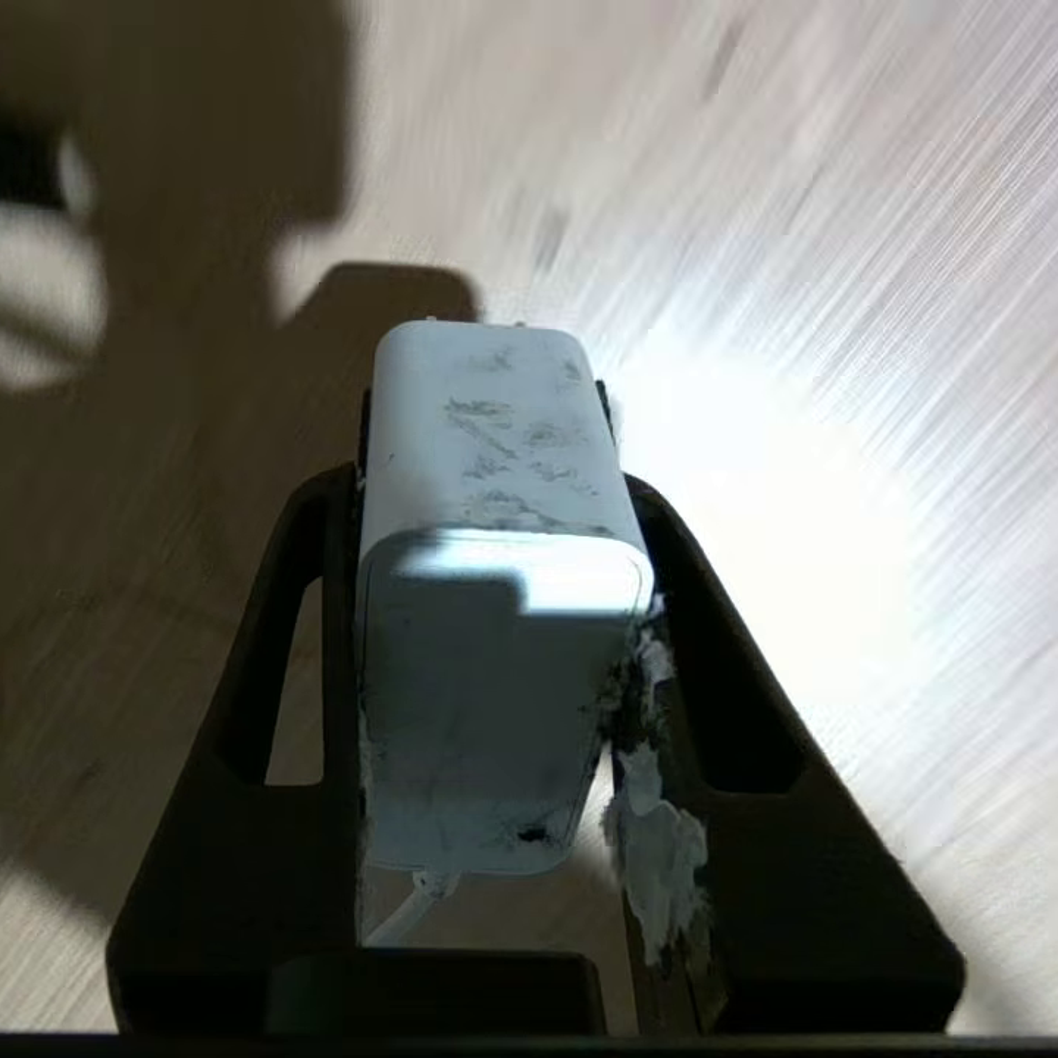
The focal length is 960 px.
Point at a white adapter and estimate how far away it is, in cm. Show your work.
Pixel: (503, 567)
Edge pixels: (357, 592), (645, 610)
Apparent span = √((645 - 357)² + (610 - 592)²) = 289 px
True span ≈ 2.8 cm
Distance = focal length · true span / apparent span = 960 · 2.8 / 289 = 9.3 cm
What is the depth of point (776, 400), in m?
0.17
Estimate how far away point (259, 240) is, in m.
0.18
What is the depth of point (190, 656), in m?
0.20
